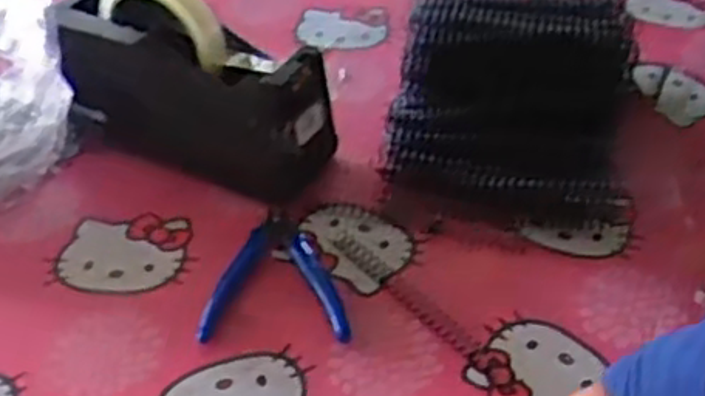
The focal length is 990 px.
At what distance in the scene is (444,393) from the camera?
549 millimetres

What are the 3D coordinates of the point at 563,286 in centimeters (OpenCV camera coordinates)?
(13.0, 5.5, 61.6)

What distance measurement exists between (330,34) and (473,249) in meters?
0.282

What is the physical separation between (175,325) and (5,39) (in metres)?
0.228

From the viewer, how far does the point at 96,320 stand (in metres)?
0.586

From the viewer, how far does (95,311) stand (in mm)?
593

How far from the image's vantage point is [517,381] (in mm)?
554

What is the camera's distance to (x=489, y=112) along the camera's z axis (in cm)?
67.3

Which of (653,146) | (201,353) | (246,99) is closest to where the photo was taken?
(201,353)

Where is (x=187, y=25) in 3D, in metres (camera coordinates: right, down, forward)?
(-0.109, -0.114, 0.651)

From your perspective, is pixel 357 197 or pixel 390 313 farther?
pixel 357 197

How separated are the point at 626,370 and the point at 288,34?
19.71 inches

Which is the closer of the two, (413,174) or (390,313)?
(390,313)

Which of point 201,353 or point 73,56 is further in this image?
point 73,56

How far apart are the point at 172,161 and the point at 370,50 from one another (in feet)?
0.703

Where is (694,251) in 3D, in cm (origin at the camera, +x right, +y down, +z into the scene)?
(22.1, 3.4, 65.0)

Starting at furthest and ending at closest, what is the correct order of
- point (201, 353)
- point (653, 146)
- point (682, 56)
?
point (682, 56) > point (653, 146) > point (201, 353)

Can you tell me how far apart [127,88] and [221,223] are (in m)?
0.119

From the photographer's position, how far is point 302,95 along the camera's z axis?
0.638m

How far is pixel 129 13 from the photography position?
0.660 metres

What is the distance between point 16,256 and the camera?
2.049 ft

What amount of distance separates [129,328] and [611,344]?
28.1 centimetres

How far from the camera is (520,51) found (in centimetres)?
69.6
